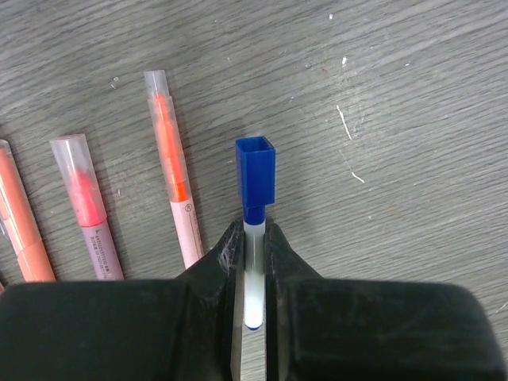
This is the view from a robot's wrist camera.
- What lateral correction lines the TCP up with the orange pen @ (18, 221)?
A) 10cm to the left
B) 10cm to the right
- A
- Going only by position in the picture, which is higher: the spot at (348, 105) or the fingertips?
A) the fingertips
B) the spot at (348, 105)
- B
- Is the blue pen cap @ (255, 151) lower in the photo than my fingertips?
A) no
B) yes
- A
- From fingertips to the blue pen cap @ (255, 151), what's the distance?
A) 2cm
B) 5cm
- B
